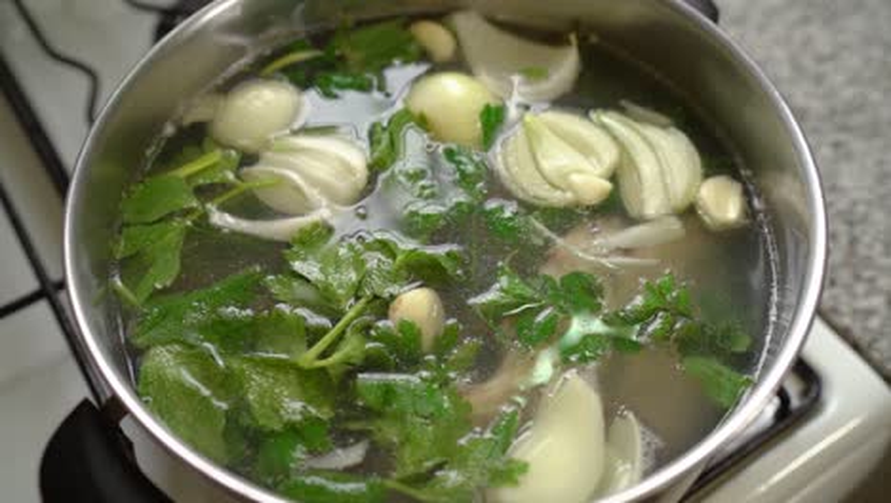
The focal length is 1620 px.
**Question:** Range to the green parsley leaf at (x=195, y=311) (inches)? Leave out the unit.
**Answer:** 20.5

